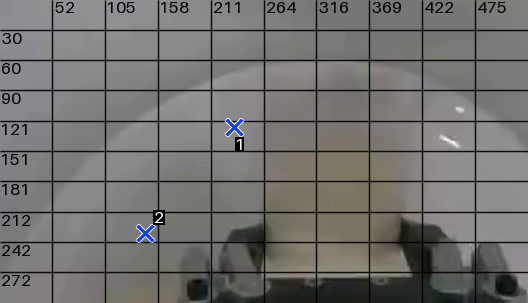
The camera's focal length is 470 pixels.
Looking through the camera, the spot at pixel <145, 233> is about 224 millimeters away.
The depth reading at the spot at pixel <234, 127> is 222 millimeters.
